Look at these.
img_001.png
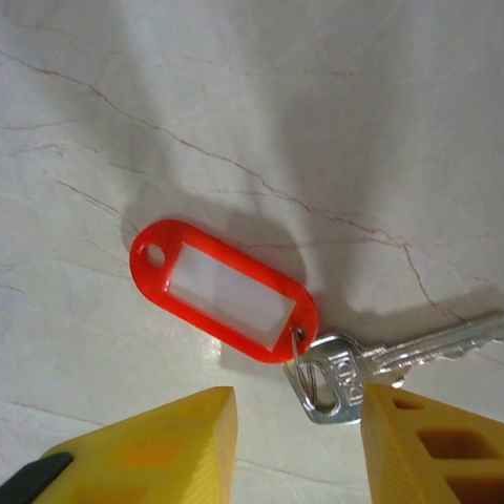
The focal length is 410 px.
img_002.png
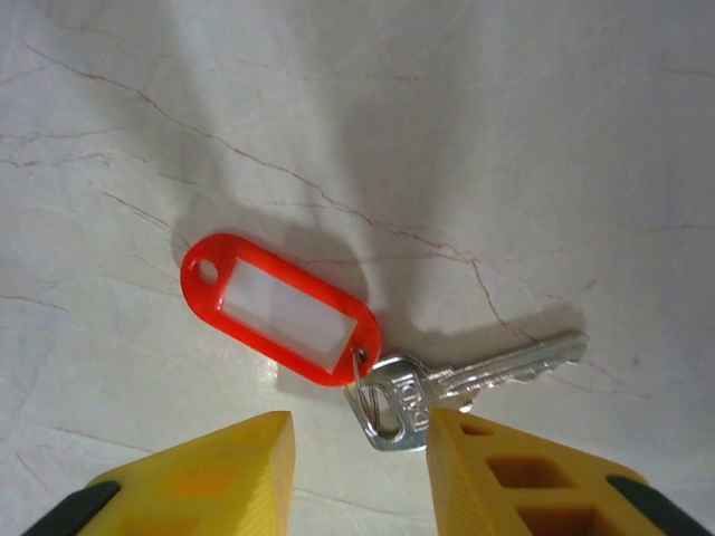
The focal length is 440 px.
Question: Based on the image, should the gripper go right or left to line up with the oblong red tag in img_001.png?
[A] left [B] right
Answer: A

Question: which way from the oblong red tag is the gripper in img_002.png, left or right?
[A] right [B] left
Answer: A

